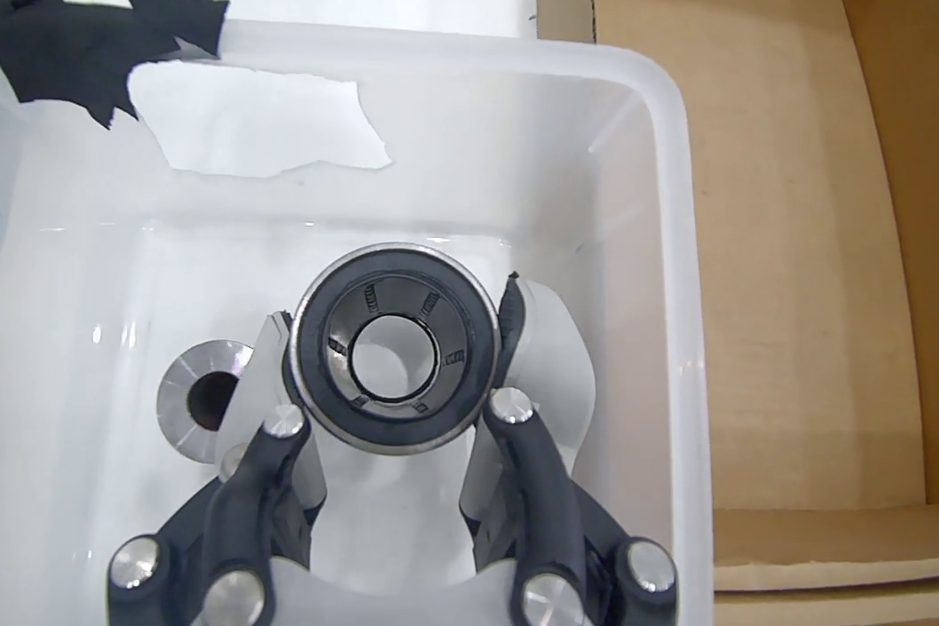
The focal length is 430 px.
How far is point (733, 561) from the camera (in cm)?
11.5
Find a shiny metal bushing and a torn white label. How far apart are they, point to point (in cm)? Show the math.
Shiny metal bushing: pixel (199, 398), depth: about 13.2 cm
Torn white label: pixel (260, 126), depth: about 13.1 cm
Offset across the image: about 8.7 cm
Depth offset = 13.2 - 13.1 = 0.1 cm
Total distance = sqrt(offset across the image^2 + depth offset^2) = sqrt(8.7^2 + 0.1^2) = 8.7 cm
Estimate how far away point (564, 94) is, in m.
0.11
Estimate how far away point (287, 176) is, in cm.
15.9
